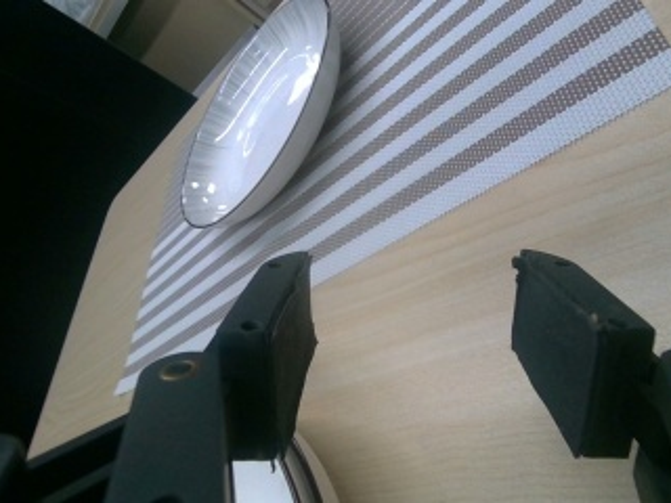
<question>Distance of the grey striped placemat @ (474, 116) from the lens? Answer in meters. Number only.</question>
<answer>0.200</answer>
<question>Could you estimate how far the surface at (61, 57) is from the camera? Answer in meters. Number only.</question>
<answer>1.384</answer>
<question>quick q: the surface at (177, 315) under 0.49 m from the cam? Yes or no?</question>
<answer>yes</answer>
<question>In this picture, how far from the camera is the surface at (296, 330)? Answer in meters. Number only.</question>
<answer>0.091</answer>
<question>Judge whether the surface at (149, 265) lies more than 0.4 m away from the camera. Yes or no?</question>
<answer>yes</answer>
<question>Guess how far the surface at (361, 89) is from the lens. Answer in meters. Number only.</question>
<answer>0.285</answer>
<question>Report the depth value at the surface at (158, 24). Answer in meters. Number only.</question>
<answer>1.574</answer>
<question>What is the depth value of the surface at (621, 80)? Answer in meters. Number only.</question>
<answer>0.151</answer>
